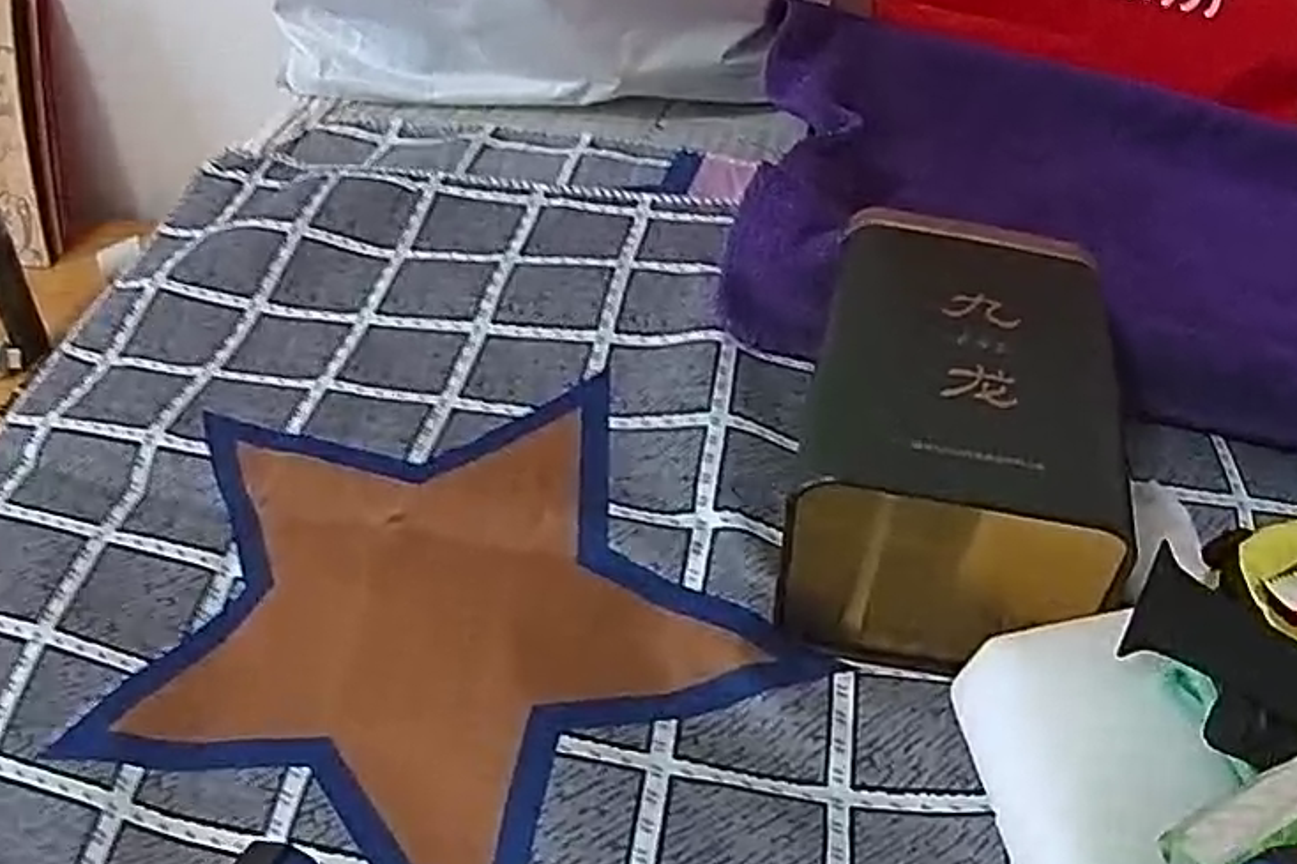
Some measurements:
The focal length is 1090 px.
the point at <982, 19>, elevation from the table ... 46 millimeters
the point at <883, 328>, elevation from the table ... 59 millimeters
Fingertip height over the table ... 104 millimeters
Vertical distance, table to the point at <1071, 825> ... 30 millimeters
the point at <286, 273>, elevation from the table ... 0 millimeters
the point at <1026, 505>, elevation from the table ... 59 millimeters
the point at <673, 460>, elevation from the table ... 0 millimeters
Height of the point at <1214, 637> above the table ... 51 millimeters
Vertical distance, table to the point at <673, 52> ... 34 millimeters
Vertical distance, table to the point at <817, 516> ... 46 millimeters
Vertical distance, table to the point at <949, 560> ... 40 millimeters
